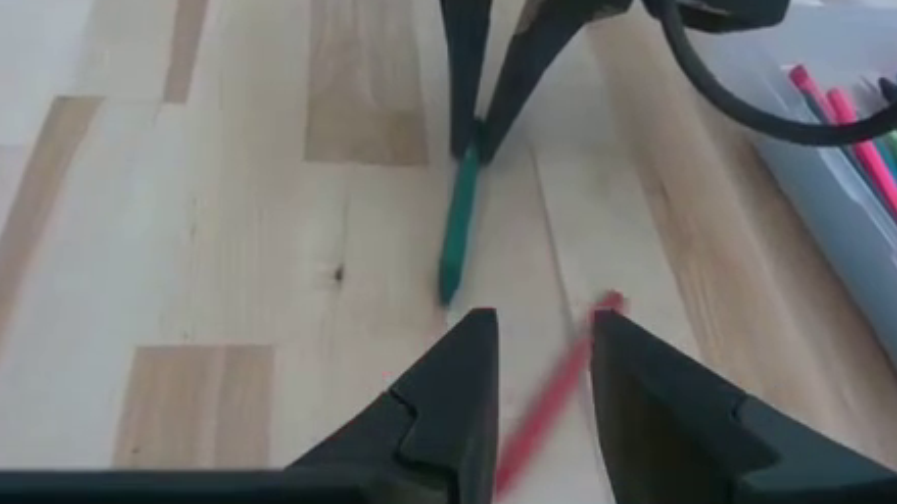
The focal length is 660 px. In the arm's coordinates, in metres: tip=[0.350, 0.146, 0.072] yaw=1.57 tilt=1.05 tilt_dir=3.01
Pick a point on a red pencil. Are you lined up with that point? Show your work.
Red pencil: pixel (528, 437)
Where the gripper would land if lowered straight down: (445, 496)
Error right in the picture: about 0.024 m
Error up in the picture: about 0.018 m
Picture right, in the arm's axes = (cos(yaw), sin(yaw)) = (cos(1.57), sin(1.57)) = (0.001, 1.000)
Picture up, in the arm's axes = (-sin(yaw), cos(yaw)) = (-1.000, 0.001)
Move = error right * picture right + error up * picture up = 0.024 * (0.001, 1.000) + 0.018 * (-1.000, 0.001) = (-0.018, 0.024) m
Goal = tip + move = (0.350, 0.146) + (-0.018, 0.024) = (0.332, 0.170) m
Distance to move = sqrt((-0.018)^2 + 0.024^2) = 0.030 m
Lined up (within 0.02 m)? 0.030 >= 0.02, so no
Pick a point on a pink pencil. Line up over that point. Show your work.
Pink pencil: pixel (836, 101)
Where the gripper would land if lowered straight down: (445, 496)
Error right in the picture: about 0.177 m
Error up in the picture: about 0.187 m
Picture right, in the arm's axes = (cos(yaw), sin(yaw)) = (cos(1.57), sin(1.57)) = (0.001, 1.000)
Picture up, in the arm's axes = (-sin(yaw), cos(yaw)) = (-1.000, 0.001)
Move = error right * picture right + error up * picture up = 0.177 * (0.001, 1.000) + 0.187 * (-1.000, 0.001) = (-0.187, 0.177) m
Goal = tip + move = (0.350, 0.146) + (-0.187, 0.177) = (0.163, 0.323) m
Distance to move = sqrt((-0.187)^2 + 0.177^2) = 0.257 m
Lined up already (within 0.02 m)? 0.257 >= 0.02, so no
